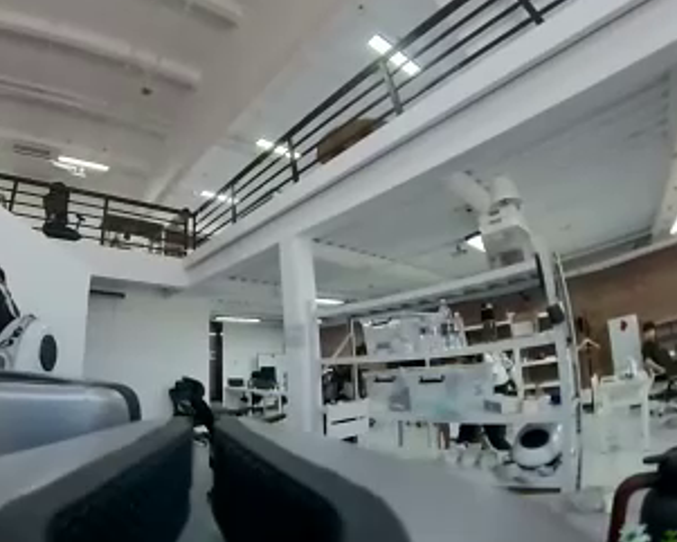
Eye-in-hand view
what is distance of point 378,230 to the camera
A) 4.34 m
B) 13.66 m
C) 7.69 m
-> A
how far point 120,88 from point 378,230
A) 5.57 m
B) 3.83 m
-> A
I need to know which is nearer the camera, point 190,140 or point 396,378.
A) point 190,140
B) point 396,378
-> B
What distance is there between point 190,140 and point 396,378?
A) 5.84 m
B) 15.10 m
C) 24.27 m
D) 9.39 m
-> A
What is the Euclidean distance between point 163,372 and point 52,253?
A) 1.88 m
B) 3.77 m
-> B
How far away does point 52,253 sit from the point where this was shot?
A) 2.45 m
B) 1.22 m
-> A
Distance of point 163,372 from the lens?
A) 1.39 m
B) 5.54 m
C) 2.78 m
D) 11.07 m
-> B
